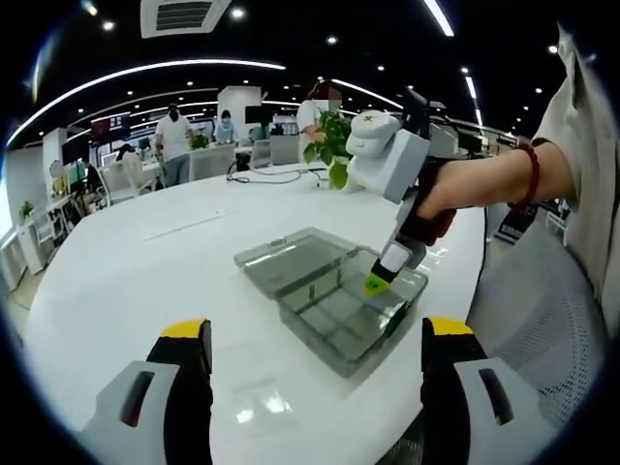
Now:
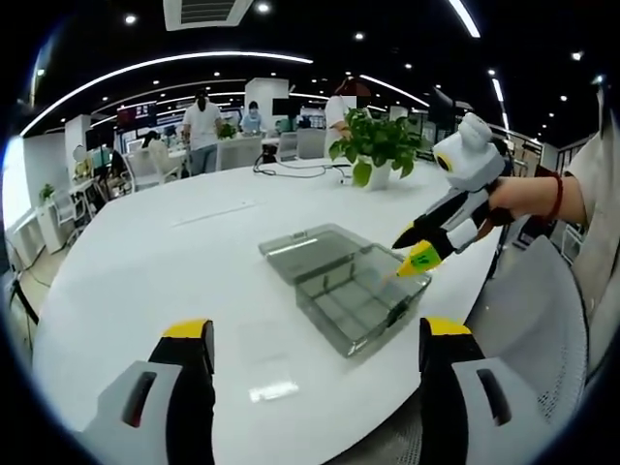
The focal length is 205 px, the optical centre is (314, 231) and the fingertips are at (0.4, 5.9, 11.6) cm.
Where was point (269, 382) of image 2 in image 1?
[259, 406]
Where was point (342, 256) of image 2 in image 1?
[327, 262]
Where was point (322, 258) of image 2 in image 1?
[304, 266]
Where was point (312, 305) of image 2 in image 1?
[298, 320]
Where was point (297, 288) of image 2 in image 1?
[280, 302]
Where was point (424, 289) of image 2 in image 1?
[422, 291]
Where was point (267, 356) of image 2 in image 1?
[254, 380]
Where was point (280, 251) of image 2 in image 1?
[257, 261]
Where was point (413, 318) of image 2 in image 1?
[412, 324]
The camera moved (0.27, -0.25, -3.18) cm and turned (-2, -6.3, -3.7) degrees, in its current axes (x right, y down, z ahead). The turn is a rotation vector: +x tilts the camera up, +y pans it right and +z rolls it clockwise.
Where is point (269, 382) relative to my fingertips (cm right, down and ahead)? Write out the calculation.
Match in image 1: (259, 406)
Lens distortion: too large to triangulate
Depth ≈ 16.9 cm
Right of the camera ≈ -4.8 cm
Down from the camera ≈ 15.9 cm
Offset = (right, down, depth) − fingertips = (-4.8, 15.9, 16.9) − (0.4, 5.9, 11.6) = (-5.2, 10.0, 5.3) cm
Would closing now pinch that exact spot? no
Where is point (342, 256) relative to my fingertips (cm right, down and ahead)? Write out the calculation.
Match in image 1: (327, 262)
Lens distortion: small
Corrected for the turn = (327, 262) rotated by (2, 6.3, 3.7) degrees = (348, 257)
Shift in x = 348 − 342 = 6 px, too small to triangulate
Depth ≈ 32.5 cm
Right of the camera = (x − centre x) × depth ÷ focal length = (342 − 314) × 32.5 ÷ 205 = 4.4 cm
Down from the camera = (y − centre y) × depth ÷ focal length = (256 − 231) × 32.5 ÷ 205 = 4.0 cm
Offset = (right, down, depth) − fingertips = (4.4, 4.0, 32.5) − (0.4, 5.9, 11.6) = (4.0, -1.9, 20.9) cm
Would closing now pinch that exact spot? no
